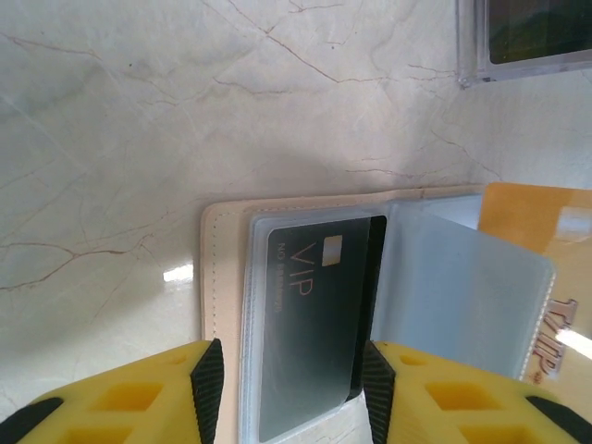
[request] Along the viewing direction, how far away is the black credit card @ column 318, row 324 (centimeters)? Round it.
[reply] 14 centimeters
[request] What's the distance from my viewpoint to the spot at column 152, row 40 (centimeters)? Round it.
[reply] 9 centimeters
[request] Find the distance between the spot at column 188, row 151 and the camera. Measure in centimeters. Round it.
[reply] 10 centimeters
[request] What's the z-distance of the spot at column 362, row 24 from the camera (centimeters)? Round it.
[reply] 12 centimeters
